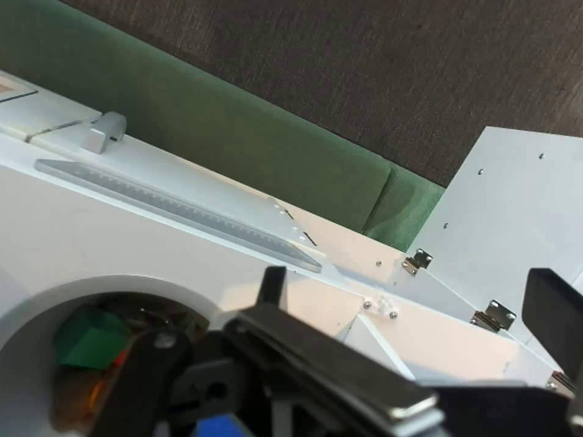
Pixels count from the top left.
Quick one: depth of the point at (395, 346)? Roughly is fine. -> The depth is 39 cm.
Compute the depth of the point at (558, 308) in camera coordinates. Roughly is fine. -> Close to 14 cm.
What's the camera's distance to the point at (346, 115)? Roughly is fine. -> About 113 cm from the camera.
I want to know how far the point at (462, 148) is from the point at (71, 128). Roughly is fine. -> About 107 cm apart.
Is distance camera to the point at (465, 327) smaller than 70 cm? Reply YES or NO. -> YES.
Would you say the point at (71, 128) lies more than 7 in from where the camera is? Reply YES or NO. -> YES.
